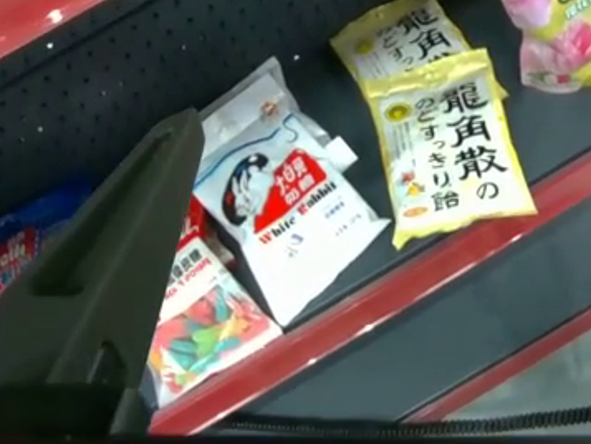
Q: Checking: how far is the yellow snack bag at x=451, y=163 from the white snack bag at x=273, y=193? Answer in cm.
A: 17.2 centimetres.
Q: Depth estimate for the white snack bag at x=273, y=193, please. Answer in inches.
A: 20.8 inches.
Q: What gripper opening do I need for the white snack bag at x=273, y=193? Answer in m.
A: 0.116 metres.
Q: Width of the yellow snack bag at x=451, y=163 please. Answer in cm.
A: 12.2 centimetres.
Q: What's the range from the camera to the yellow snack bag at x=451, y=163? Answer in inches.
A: 20.3 inches.
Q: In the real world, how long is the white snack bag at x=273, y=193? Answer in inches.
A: 7.0 inches.
